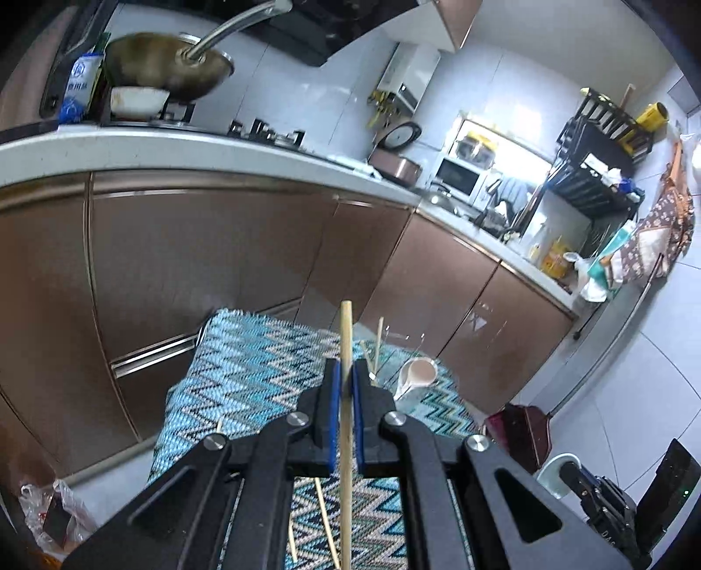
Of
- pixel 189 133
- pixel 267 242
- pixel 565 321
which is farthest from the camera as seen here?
pixel 565 321

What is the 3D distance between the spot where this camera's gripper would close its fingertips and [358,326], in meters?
1.313

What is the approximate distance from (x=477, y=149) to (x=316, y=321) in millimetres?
1407

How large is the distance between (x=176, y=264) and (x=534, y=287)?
3.947ft

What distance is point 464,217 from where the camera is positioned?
1.195 meters

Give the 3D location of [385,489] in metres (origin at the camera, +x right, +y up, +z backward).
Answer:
(0.059, -0.298, -0.333)

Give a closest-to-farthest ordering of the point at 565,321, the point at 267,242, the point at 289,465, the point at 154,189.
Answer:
the point at 289,465 → the point at 154,189 → the point at 267,242 → the point at 565,321

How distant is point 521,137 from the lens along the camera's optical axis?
3.994 ft

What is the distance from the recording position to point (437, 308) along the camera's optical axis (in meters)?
1.188

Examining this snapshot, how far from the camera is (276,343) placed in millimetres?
523

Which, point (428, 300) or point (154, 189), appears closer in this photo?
point (154, 189)

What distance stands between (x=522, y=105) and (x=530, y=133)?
20.9cm

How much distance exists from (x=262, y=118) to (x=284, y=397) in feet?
3.324

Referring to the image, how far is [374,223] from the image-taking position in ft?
2.969

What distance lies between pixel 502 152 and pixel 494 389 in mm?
1430

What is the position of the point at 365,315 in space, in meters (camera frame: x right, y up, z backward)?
(0.096, -0.103, -1.400)

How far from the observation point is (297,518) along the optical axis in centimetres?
25.4

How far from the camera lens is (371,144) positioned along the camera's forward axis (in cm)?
151.7

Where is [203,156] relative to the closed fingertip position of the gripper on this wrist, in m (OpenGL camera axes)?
(-0.202, 0.230, -0.173)

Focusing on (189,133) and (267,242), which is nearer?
(189,133)

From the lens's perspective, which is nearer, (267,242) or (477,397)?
(267,242)

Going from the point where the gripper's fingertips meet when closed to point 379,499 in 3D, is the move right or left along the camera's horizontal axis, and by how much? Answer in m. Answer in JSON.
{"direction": "right", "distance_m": 0.049}

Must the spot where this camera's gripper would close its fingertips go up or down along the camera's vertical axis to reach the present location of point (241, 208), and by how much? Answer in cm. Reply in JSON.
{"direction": "up", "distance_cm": 18.6}

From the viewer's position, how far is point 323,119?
1116mm

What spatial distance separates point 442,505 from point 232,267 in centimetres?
52.5

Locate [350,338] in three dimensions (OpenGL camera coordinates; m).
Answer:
(0.002, -0.022, -0.135)

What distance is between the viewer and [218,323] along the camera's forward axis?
0.496 metres
